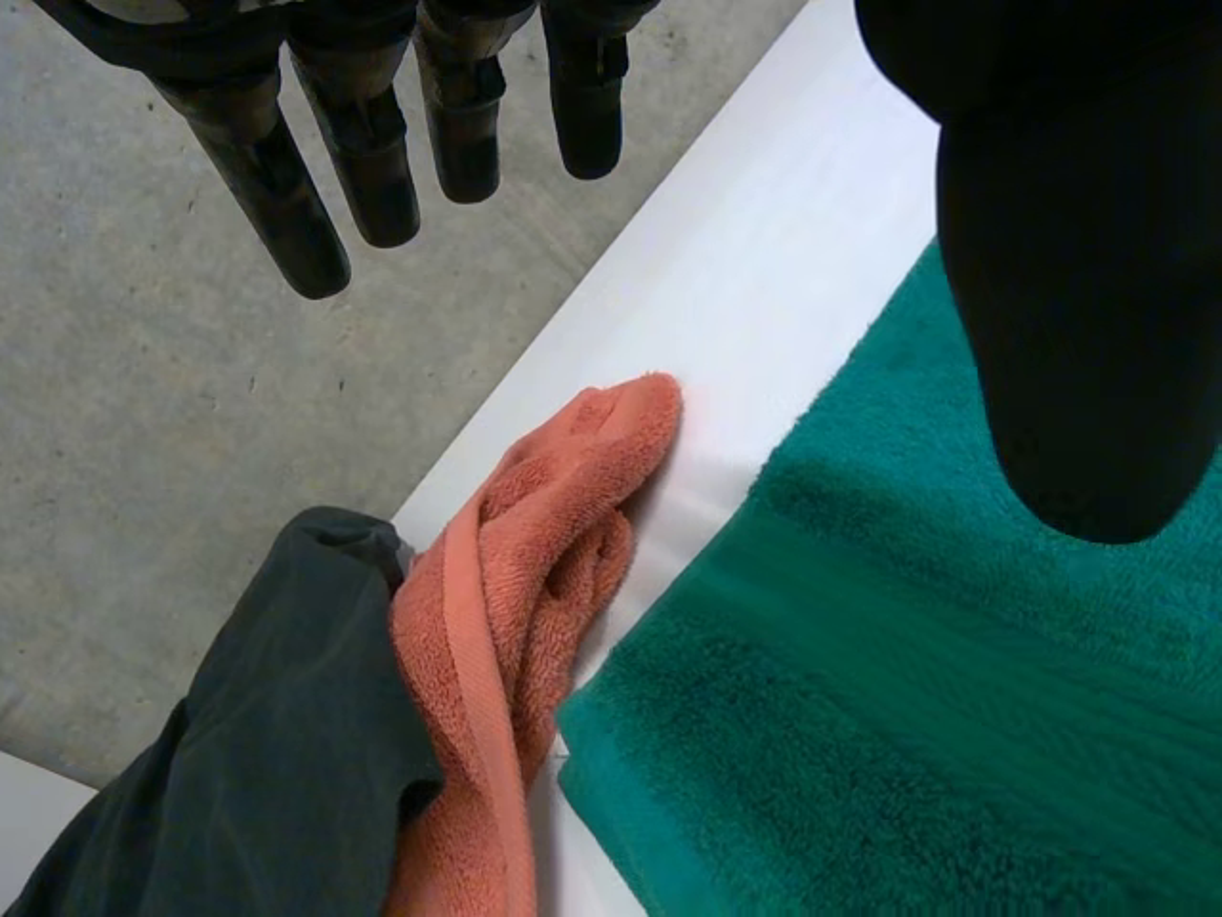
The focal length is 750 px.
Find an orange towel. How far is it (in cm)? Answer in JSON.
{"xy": [499, 602], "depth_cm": 27.0}
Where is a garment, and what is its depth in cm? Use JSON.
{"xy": [273, 791], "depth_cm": 26.1}
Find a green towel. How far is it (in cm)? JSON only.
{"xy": [902, 696], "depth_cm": 18.2}
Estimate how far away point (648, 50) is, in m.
0.659
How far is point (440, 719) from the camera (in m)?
0.246
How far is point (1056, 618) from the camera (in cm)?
16.7
